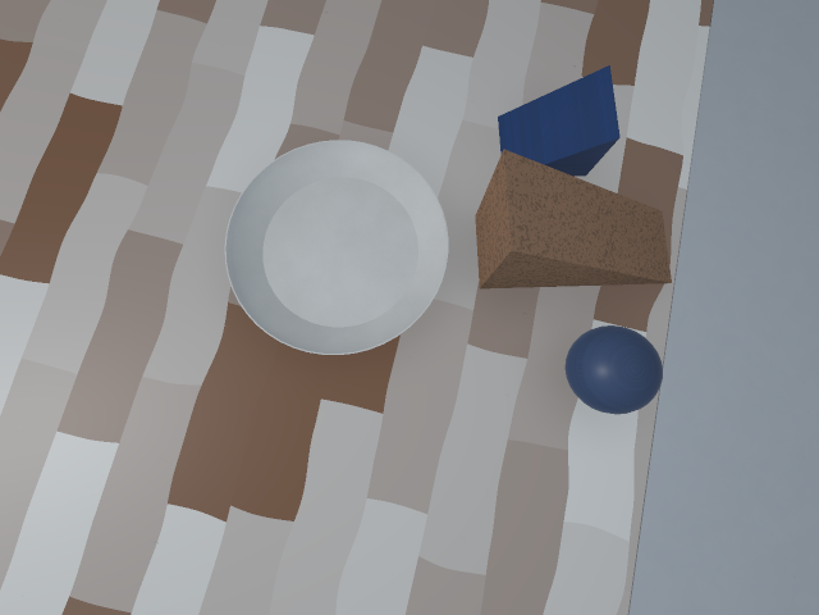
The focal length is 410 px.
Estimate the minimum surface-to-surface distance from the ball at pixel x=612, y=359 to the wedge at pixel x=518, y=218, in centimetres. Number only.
3
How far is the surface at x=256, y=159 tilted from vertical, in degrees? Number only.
90
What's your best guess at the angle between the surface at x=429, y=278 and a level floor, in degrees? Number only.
40
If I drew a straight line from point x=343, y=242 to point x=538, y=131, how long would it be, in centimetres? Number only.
17
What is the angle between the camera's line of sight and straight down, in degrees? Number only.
10
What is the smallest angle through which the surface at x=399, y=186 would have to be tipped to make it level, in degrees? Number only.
37
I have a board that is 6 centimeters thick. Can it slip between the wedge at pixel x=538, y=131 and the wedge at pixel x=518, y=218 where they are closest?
No.
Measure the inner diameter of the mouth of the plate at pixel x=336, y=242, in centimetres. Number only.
16
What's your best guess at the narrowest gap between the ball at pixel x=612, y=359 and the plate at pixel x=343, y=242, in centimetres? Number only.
10
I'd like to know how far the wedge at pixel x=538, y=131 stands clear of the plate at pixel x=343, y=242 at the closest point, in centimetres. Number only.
6
